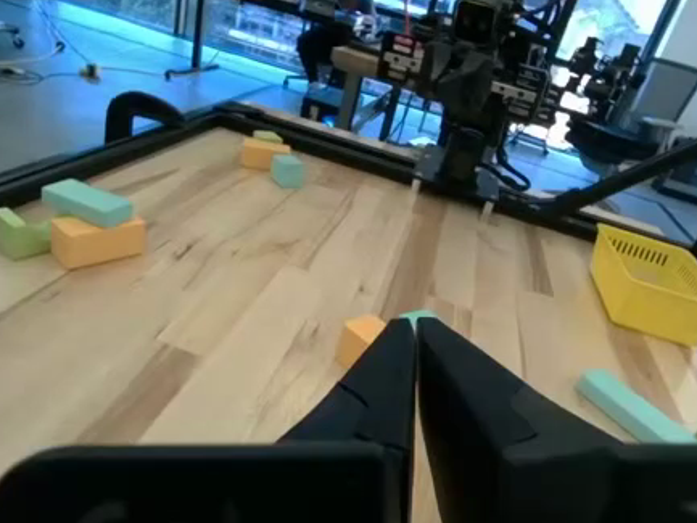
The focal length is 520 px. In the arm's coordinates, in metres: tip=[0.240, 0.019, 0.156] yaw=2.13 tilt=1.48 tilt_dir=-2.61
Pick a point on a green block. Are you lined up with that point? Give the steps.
Green block: at (18, 238)
Going straight down, the gripper lands: below the image
Offset right in the image ≈ -0.232 m
Offset up in the image ≈ 0.251 m
Image right, in the arm's axes = (cos(yaw), sin(yaw)) = (cos(2.13), sin(2.13)) = (-0.531, 0.848)
Image up, in the arm's axes = (-sin(yaw), cos(yaw)) = (-0.848, -0.531)
Move = offset right * image right + offset up * image up = -0.232 * (-0.531, 0.848) + 0.251 * (-0.848, -0.531) = (-0.090, -0.330) m
New position = tip + move = (0.240, 0.019) + (-0.090, -0.330) = (0.150, -0.311) m
Length of the move = sqrt((-0.090)^2 + (-0.330)^2) = 0.342 m
Lined up (within 0.02 m)? 0.342 >= 0.02, so no
